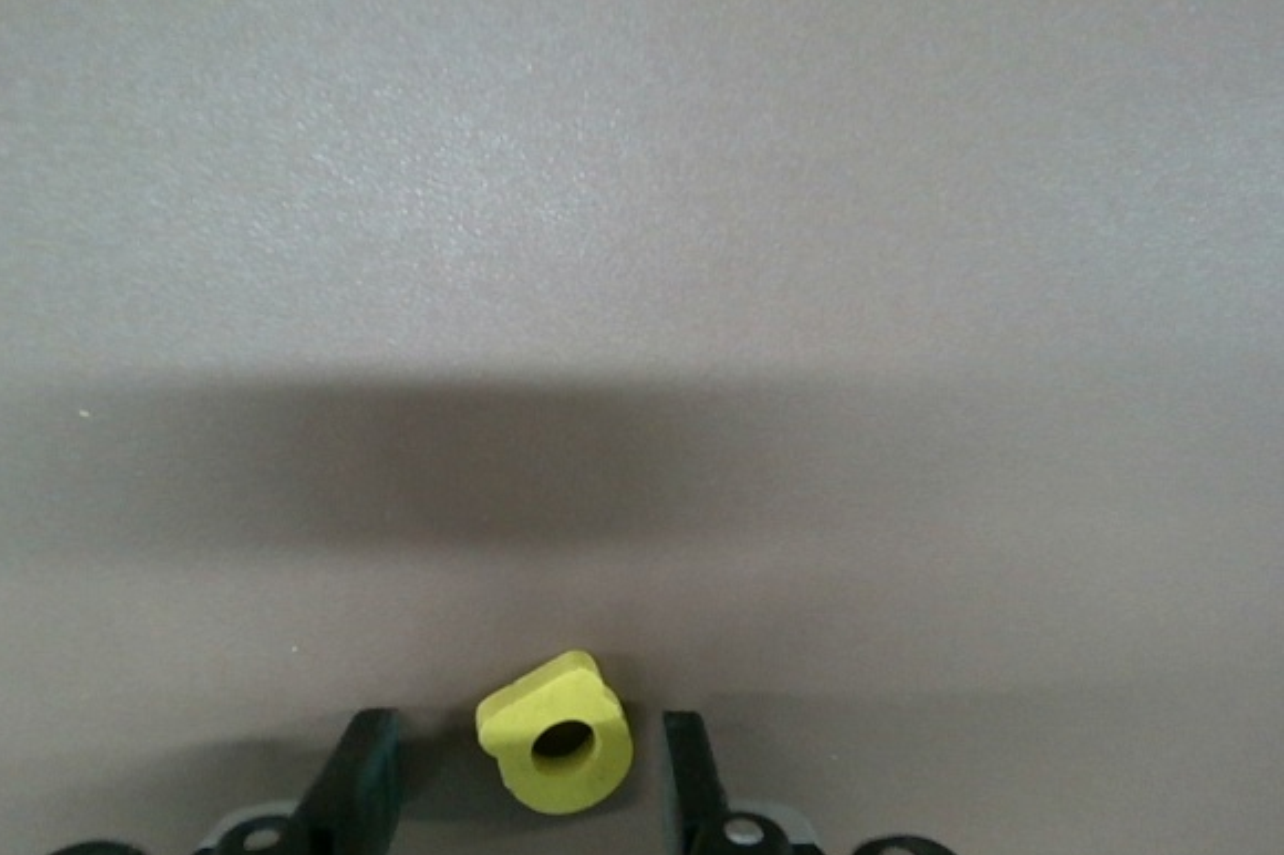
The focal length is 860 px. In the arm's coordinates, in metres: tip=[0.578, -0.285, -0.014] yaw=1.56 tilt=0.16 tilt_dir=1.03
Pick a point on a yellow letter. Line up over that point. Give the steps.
Yellow letter: at (556, 740)
Where the gripper would land: (528, 757)
Gap right in the picture ~ 0.005 m
Gap up in the picture ~ 0.006 m
Picture right, in the arm's axes = (cos(yaw), sin(yaw)) = (cos(1.56), sin(1.56)) = (0.011, 1.000)
Picture up, in the arm's axes = (-sin(yaw), cos(yaw)) = (-1.000, 0.011)
Move = gap right * picture right + gap up * picture up = 0.005 * (0.011, 1.000) + 0.006 * (-1.000, 0.011) = (-0.006, 0.005) m
Goal = tip + move = (0.578, -0.285) + (-0.006, 0.005) = (0.572, -0.280) m
Distance to move = sqrt((-0.006)**2 + 0.005**2) = 0.008 m
Lined up to begin with (within 0.02 m)? 0.008 < 0.02, so yes
